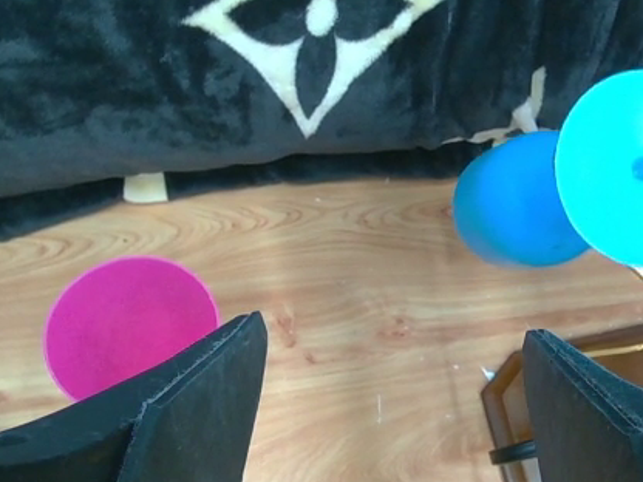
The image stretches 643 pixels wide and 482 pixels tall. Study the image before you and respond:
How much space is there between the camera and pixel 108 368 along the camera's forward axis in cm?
34.9

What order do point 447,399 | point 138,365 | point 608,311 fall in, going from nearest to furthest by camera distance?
point 138,365
point 447,399
point 608,311

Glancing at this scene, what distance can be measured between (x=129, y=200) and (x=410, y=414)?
0.283 meters

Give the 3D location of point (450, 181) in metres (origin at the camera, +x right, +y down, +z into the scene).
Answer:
(0.117, -0.054, 0.541)

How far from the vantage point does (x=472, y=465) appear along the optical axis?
44.5 cm

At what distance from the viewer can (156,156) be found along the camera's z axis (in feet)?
1.420

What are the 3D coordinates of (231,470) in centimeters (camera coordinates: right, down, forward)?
(-1.8, 4.7, 12.4)

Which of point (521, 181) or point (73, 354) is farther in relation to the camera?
point (73, 354)

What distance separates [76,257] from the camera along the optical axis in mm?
502

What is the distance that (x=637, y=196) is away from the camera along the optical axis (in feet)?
0.726

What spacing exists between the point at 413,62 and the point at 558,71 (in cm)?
11.2

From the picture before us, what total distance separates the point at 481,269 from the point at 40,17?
361mm

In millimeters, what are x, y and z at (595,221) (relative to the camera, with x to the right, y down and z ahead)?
(106, -8, 224)

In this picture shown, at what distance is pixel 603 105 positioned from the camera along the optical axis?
22.5cm

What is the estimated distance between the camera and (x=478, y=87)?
410 millimetres

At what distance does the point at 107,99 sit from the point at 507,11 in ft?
0.824

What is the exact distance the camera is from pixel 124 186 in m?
0.504

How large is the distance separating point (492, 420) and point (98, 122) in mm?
351

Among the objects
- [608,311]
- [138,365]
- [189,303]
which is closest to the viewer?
[189,303]

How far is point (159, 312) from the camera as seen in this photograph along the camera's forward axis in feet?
1.195

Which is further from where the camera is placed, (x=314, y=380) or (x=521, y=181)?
(x=314, y=380)

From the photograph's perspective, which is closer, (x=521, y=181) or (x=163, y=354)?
(x=521, y=181)

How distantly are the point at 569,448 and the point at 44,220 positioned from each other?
48.0cm
